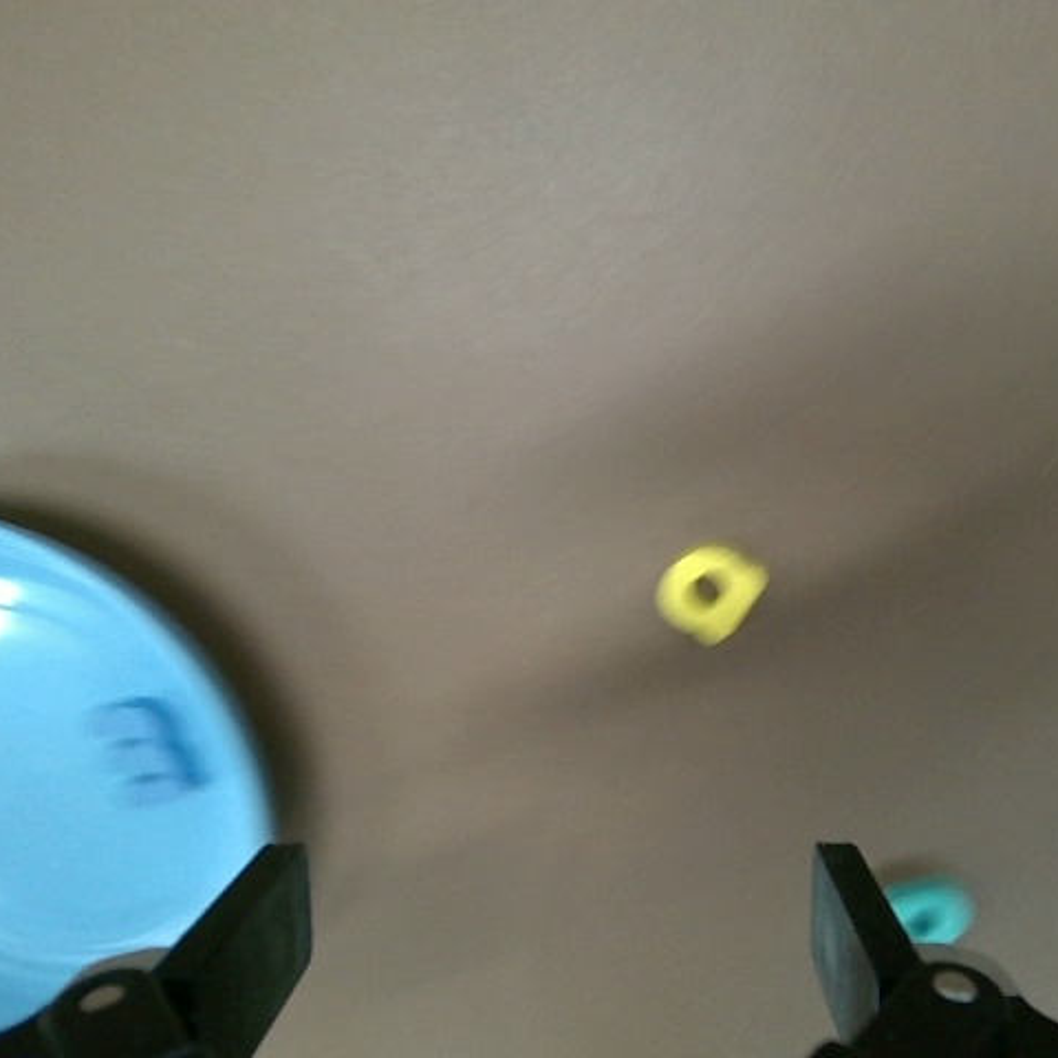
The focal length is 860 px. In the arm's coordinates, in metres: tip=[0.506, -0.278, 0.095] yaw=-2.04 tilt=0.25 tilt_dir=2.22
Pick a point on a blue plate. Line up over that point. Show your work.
Blue plate: pixel (89, 794)
Going straight down, the gripper lands at: (620, 640)
Gap right in the image ≈ -0.183 m
Gap up in the image ≈ -0.059 m
Image right, in the arm's axes = (cos(yaw), sin(yaw)) = (cos(-2.04), sin(-2.04)) = (-0.452, -0.892)
Image up, in the arm's axes = (-sin(yaw), cos(yaw)) = (0.892, -0.452)
Move = gap right × image right + gap up × image up = -0.183 × (-0.452, -0.892) + (-0.059) × (0.892, -0.452) = (0.030, 0.190) m
New position = tip + move = (0.506, -0.278) + (0.030, 0.190) = (0.536, -0.088) m
Length of the move = √(0.030² + 0.190²) = 0.192 m
Already lined up (within 0.02 m)? 0.192 ≥ 0.02, so no
